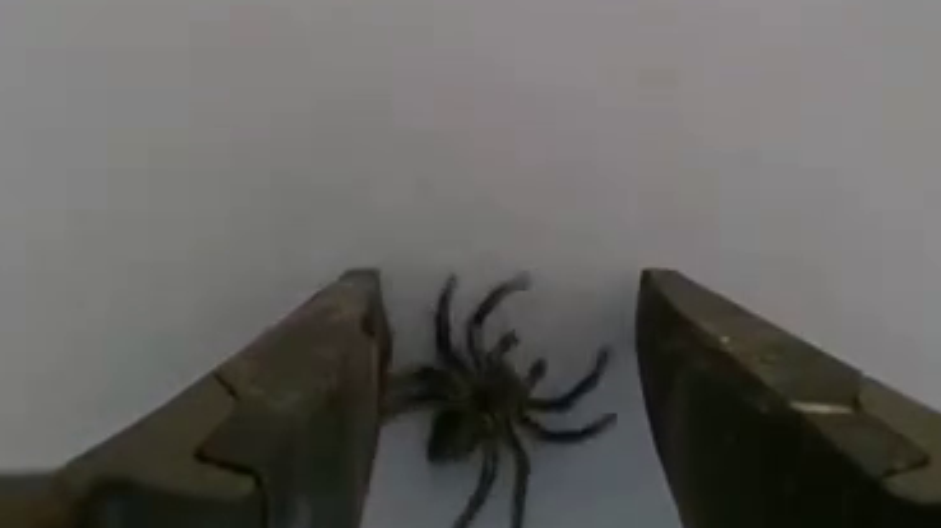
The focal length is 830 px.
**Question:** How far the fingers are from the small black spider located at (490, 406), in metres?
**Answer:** 0.013 metres

